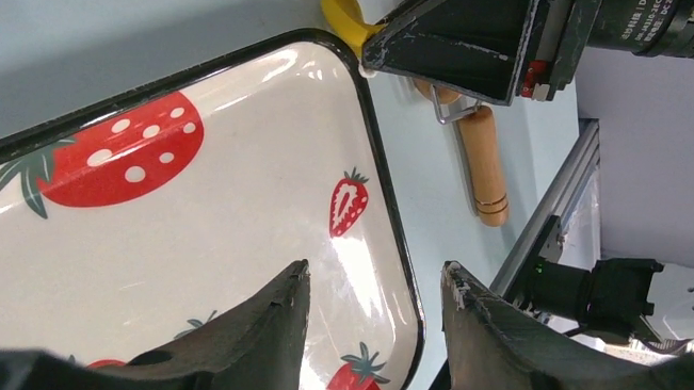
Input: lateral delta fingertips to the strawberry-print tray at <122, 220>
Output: 4.1 in to the left
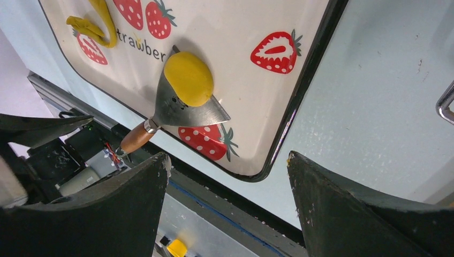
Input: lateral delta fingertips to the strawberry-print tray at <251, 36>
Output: 0.7 in to the right
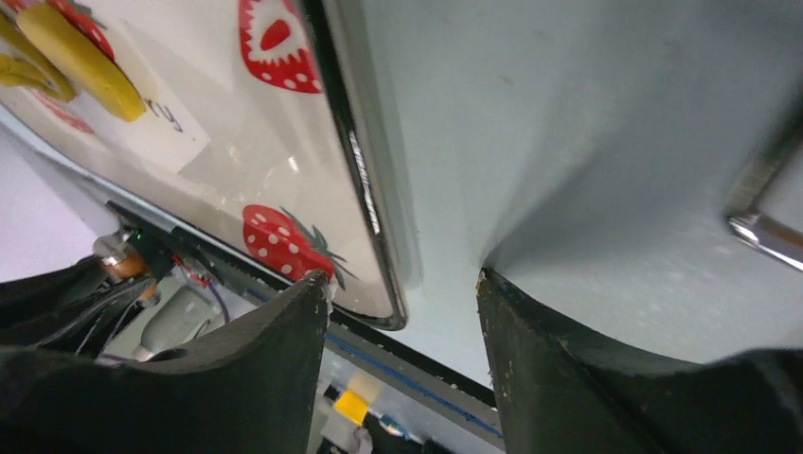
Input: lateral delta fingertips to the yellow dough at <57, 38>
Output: 5.6 in to the left
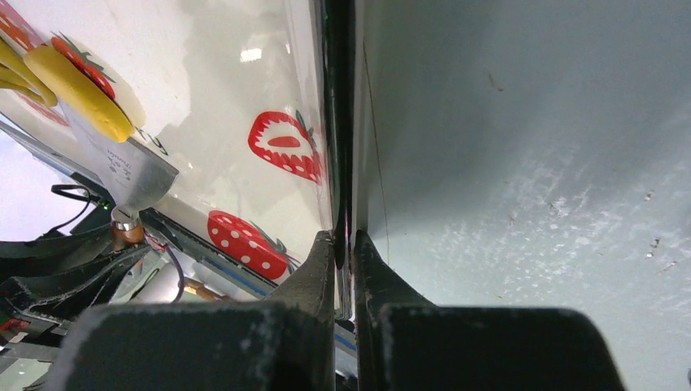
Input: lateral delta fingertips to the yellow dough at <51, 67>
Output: 5.2 in to the left
